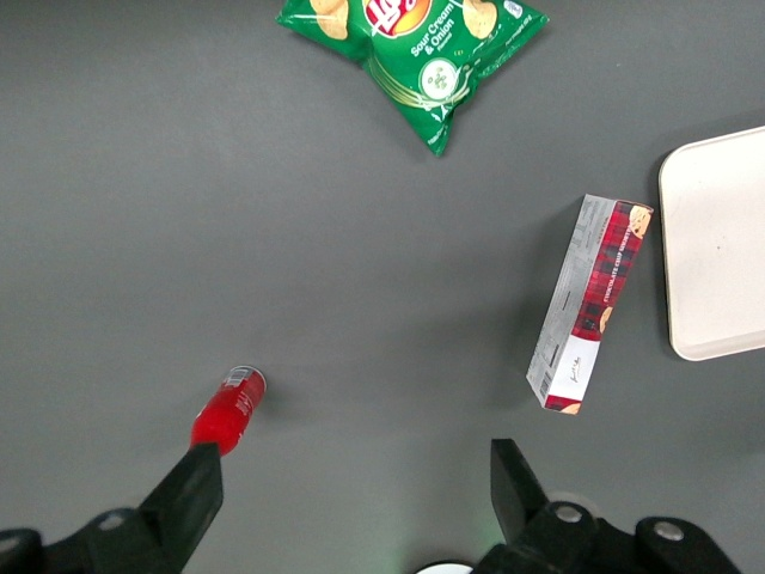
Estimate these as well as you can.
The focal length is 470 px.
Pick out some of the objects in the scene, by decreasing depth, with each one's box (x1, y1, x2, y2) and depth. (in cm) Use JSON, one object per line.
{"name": "white tray", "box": [659, 127, 765, 361], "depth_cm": 52.8}
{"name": "red bottle", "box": [191, 366, 267, 456], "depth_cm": 47.3}
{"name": "cookie box", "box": [527, 195, 653, 415], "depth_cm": 45.8}
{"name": "green chip bag", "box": [277, 0, 547, 155], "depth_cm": 43.4}

